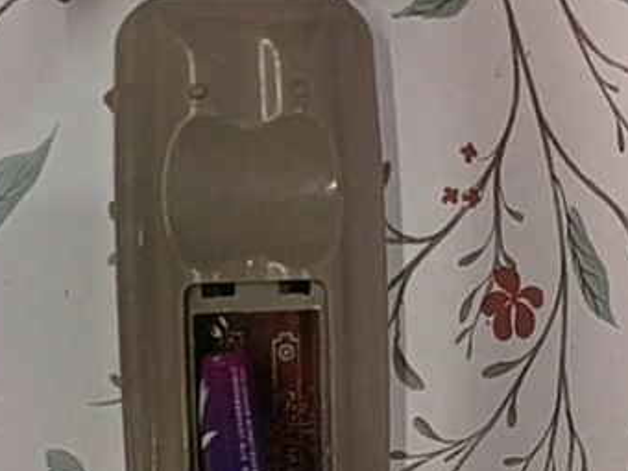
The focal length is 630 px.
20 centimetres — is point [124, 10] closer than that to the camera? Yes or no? yes
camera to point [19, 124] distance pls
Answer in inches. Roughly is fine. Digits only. 5
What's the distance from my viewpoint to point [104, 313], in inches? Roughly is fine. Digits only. 5
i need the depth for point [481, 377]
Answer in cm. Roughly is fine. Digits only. 13
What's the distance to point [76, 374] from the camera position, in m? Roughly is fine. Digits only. 0.12
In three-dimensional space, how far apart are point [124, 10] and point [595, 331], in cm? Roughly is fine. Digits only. 13
